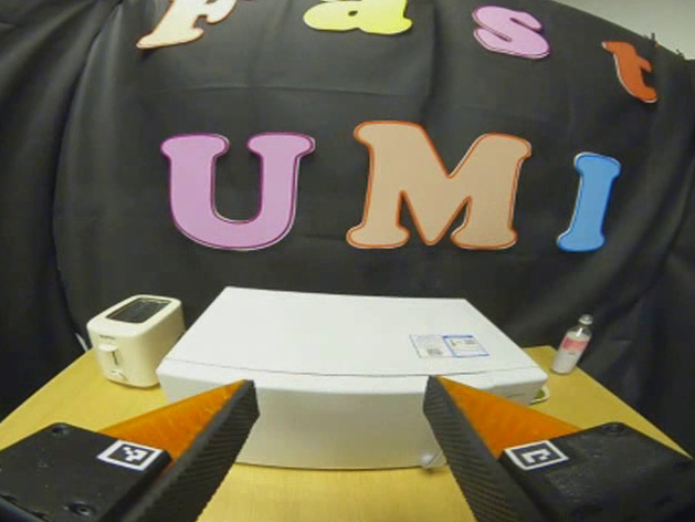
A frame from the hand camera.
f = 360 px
Estimate the camera's range to the surface at [93, 62].
(A) 21.5 cm
(B) 53.8 cm
(C) 34.0 cm
Answer:
(B)
Distance, the surface at [93, 62] to the surface at [145, 283]?
(A) 62.1 cm
(B) 31.3 cm
Answer:
(A)
depth from camera for the surface at [234, 186]
(A) 135.4 cm
(B) 62.9 cm
Answer:
(B)
Quick one: depth of the surface at [228, 80]?
(A) 98.1 cm
(B) 58.5 cm
(C) 34.9 cm
(D) 20.9 cm
Answer:
(B)
What's the z-distance of the surface at [559, 282] from the camera?
(A) 66.7 cm
(B) 39.9 cm
Answer:
(A)
